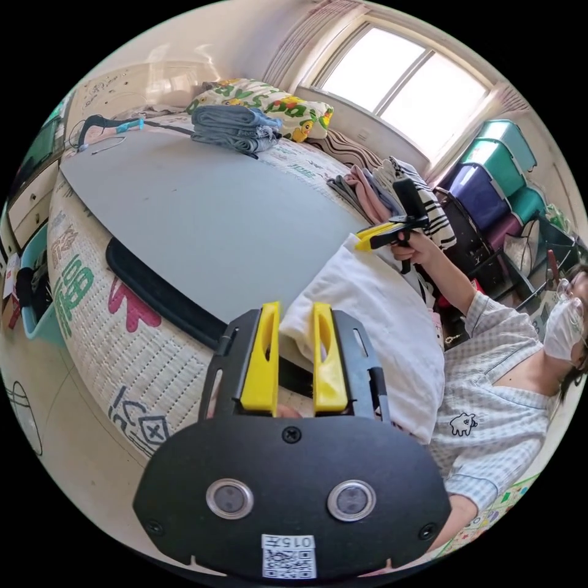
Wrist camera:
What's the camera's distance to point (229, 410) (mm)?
56 millimeters

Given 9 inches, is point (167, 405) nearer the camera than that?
Yes

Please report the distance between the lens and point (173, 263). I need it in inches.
6.2 inches

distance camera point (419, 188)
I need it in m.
0.397 meters

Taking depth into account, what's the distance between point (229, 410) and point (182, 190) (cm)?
33.1 centimeters

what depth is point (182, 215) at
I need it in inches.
7.7 inches

